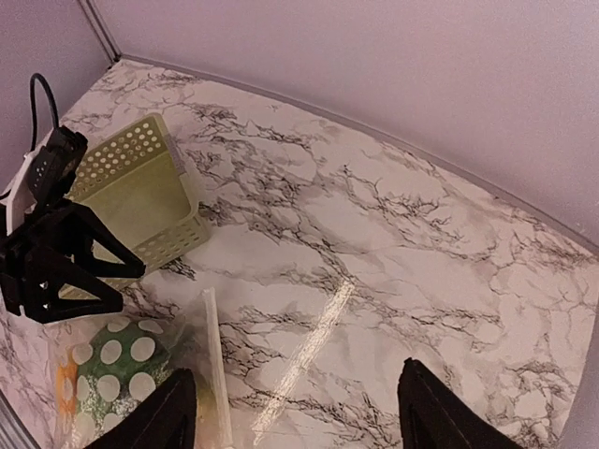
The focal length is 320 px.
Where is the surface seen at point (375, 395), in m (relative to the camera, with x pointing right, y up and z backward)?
(0.097, -0.200, -0.328)

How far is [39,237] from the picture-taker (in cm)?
19.2

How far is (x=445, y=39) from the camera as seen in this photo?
309 mm

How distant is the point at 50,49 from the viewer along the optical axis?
546mm

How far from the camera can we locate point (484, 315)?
0.35 meters

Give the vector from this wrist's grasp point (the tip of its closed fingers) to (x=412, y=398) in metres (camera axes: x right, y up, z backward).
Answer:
(0.037, -0.004, 0.006)

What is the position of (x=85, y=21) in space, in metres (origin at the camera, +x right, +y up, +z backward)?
(-0.523, 0.507, -0.594)

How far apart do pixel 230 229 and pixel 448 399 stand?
389 millimetres

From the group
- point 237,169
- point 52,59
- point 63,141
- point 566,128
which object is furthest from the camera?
point 52,59

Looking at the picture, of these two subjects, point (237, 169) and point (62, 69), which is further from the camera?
point (62, 69)

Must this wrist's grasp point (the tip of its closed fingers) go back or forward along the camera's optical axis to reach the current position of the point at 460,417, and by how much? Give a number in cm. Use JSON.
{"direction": "back", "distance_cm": 3.3}

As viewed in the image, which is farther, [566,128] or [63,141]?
[566,128]

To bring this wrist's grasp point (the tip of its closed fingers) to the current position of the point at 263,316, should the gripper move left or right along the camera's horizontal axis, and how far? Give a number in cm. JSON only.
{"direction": "left", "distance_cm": 3.5}

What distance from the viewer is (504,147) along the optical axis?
1.233ft

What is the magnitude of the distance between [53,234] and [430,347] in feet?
1.33

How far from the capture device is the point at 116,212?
46.4 cm

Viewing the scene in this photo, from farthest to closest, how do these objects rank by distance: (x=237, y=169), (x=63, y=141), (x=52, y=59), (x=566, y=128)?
1. (x=52, y=59)
2. (x=237, y=169)
3. (x=566, y=128)
4. (x=63, y=141)

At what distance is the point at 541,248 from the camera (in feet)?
1.24

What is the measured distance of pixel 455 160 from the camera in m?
0.45

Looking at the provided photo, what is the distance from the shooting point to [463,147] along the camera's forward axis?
1.390 feet

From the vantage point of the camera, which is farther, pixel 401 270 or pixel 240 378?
pixel 401 270

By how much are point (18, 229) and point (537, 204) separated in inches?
25.17

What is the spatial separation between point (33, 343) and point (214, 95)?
54.0cm

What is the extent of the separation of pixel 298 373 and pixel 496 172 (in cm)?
40.1

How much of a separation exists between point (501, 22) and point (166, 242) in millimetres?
462

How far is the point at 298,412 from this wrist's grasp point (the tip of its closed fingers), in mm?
287

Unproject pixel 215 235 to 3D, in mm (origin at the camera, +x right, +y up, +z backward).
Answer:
(-104, -18, -434)
